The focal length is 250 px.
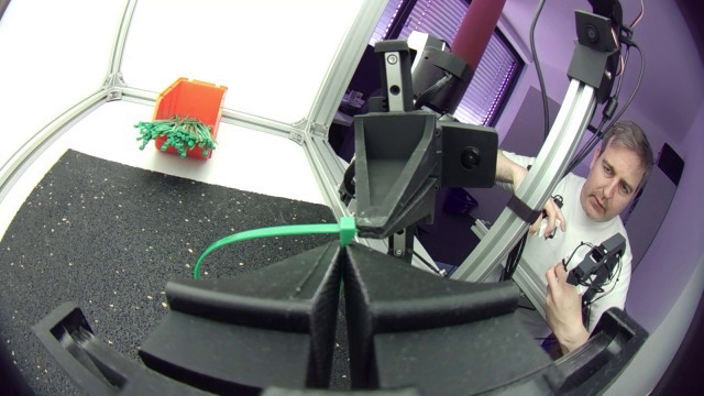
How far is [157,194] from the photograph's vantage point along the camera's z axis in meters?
0.322

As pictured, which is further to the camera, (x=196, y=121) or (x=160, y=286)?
(x=196, y=121)

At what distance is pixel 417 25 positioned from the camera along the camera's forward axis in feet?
7.264

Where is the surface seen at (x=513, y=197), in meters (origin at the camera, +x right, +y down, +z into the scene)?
(0.180, 0.019, 0.217)

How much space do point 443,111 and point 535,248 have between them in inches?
23.60

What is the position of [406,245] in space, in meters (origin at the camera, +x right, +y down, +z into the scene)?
(0.052, 0.054, 0.191)

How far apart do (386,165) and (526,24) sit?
3687mm

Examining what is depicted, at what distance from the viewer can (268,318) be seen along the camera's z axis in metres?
0.037

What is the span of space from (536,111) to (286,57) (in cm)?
295.0

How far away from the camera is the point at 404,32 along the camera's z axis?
225.0 centimetres

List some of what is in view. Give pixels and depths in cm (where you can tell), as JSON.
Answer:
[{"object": "green cable tie", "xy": [265, 235]}, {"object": "red box", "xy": [189, 101], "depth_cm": 55.0}]

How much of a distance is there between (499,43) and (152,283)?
3.901 meters

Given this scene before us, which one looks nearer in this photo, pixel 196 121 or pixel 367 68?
pixel 196 121

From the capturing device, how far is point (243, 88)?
69.7cm

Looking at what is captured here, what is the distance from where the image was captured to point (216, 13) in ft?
1.761

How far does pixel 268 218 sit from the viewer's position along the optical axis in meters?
0.409

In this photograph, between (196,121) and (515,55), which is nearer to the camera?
(196,121)

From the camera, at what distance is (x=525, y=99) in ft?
8.193
